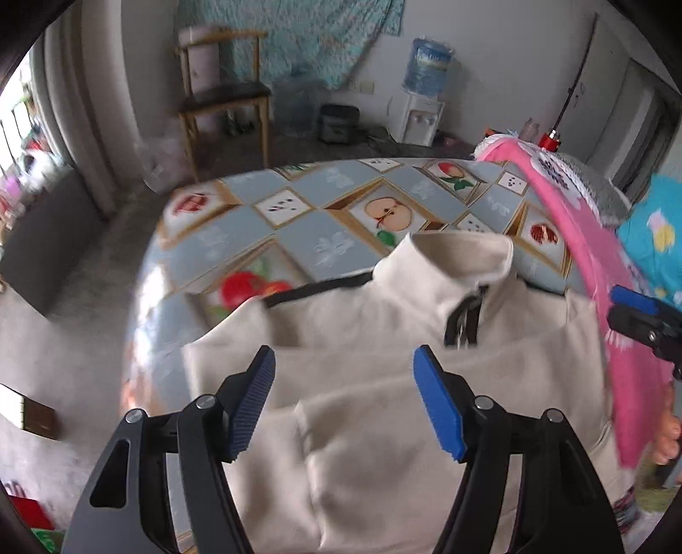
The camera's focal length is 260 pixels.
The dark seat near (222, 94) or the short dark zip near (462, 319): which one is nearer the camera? The short dark zip is nearer.
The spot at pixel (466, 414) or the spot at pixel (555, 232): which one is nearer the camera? The spot at pixel (466, 414) is nearer.
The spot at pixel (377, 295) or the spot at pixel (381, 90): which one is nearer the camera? The spot at pixel (377, 295) is nearer.
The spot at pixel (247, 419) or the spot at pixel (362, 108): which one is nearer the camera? The spot at pixel (247, 419) is nearer.
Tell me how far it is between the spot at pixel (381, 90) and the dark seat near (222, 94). Just about 103.0 cm.
